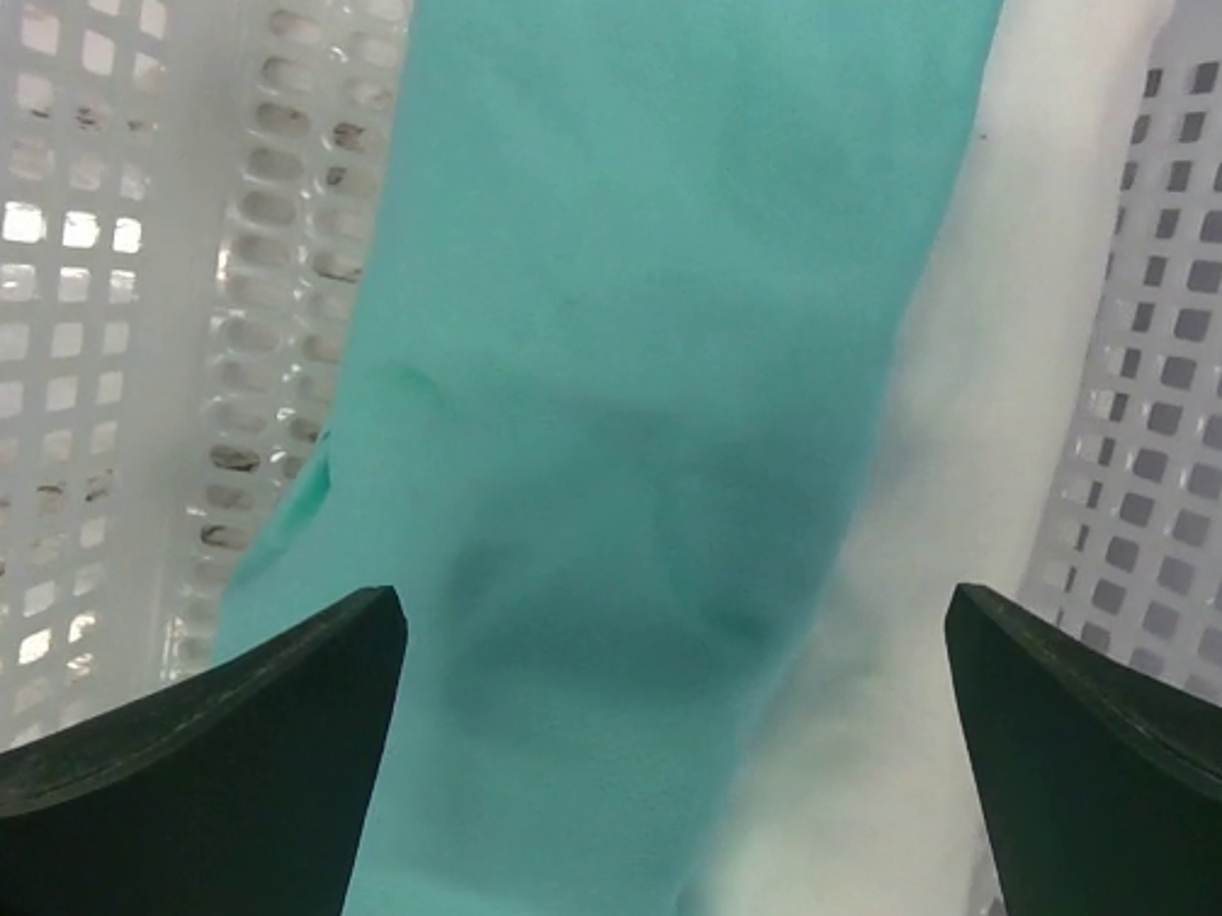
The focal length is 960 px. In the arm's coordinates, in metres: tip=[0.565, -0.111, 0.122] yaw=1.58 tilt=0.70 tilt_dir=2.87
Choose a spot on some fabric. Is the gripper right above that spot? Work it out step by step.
Fabric: at (681, 139)
Going straight down, the gripper lands at: (650, 572)
Gap right in the picture ≈ 0.009 m
Gap up in the picture ≈ 0.074 m
Picture right, in the arm's axes = (cos(yaw), sin(yaw)) = (cos(1.58), sin(1.58)) = (-0.009, 1.000)
Picture up, in the arm's axes = (-sin(yaw), cos(yaw)) = (-1.000, -0.009)
Move = gap right × picture right + gap up × picture up = 0.009 × (-0.009, 1.000) + 0.074 × (-1.000, -0.009) = (-0.074, 0.008) m
Target = tip + move = (0.565, -0.111) + (-0.074, 0.008) = (0.491, -0.103) m
Length of the move = √((-0.074)² + 0.008²) = 0.074 m
Lined up (within 0.02 m)? 0.074 ≥ 0.02, so no
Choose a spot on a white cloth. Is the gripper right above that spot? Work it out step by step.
White cloth: at (827, 905)
Going straight down, the gripper lands at: (650, 572)
Gap right in the picture ≈ 0.040 m
Gap up in the picture ≈ -0.083 m
Picture right, in the arm's axes = (cos(yaw), sin(yaw)) = (cos(1.58), sin(1.58)) = (-0.009, 1.000)
Picture up, in the arm's axes = (-sin(yaw), cos(yaw)) = (-1.000, -0.009)
Move = gap right × picture right + gap up × picture up = 0.040 × (-0.009, 1.000) + (-0.083) × (-1.000, -0.009) = (0.083, 0.041) m
Target = tip + move = (0.565, -0.111) + (0.083, 0.041) = (0.648, -0.070) m
Length of the move = √(0.083² + 0.041²) = 0.093 m
Lined up (within 0.02 m)? 0.093 ≥ 0.02, so no
